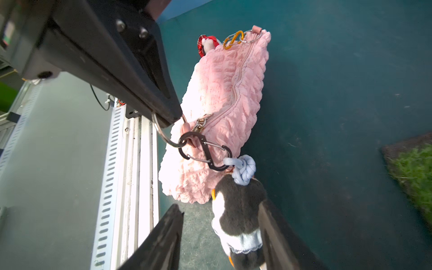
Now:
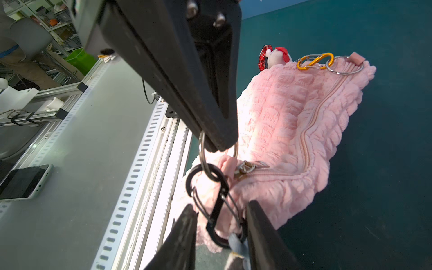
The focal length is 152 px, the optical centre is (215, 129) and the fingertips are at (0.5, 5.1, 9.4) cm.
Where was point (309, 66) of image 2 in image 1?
[231, 44]
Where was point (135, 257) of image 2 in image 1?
[132, 239]
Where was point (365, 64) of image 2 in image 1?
[263, 32]
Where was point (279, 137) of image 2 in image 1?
[222, 99]
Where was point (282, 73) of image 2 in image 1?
[214, 55]
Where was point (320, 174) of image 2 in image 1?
[243, 104]
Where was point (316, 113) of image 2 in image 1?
[240, 72]
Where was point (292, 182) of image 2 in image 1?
[229, 115]
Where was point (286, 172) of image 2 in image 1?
[224, 111]
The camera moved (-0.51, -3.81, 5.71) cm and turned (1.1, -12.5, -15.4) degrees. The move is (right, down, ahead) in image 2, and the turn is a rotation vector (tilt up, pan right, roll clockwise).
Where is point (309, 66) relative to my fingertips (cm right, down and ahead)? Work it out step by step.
In image 1: (231, 44)
Lens distortion: small, but non-square pixels can throw off triangulation
Depth ≈ 20.5 cm
Right of the camera ≈ 12.7 cm
Down from the camera ≈ -7.8 cm
From the fingertips = (right, down, depth) - fingertips = (12.7, -7.8, 20.5) - (0.5, 5.1, 9.4) = (12.2, -12.9, 11.1) cm
Would the fingertips close on that exact spot? no
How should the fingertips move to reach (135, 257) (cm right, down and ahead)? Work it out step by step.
In image 1: (132, 239)
Lens distortion: small
Corrected for the turn = (132, 239) rotated by (-1.1, 12.5, 15.4) degrees = (147, 212)
Parallax in y = 212 - 257 = -45 px
Pixels from centre = 212 - 129 = 83 px
Depth = (focal length × move down - pixels from centre × move ahead) / parallax = (152 × (-3.81) - 83 × 5.71) / (-45) = (-579.12 - 473.93) / (-45) = -1053.05 / (-45) = 23.4 cm
Right of the camera ≈ -12.5 cm
Down from the camera ≈ 18.6 cm
From the fingertips = (right, down, depth) - fingertips = (-12.5, 18.6, 23.4) - (0.5, 5.1, 9.4) = (-13.0, 13.5, 14.0) cm
Would the fingertips close on that exact spot? no
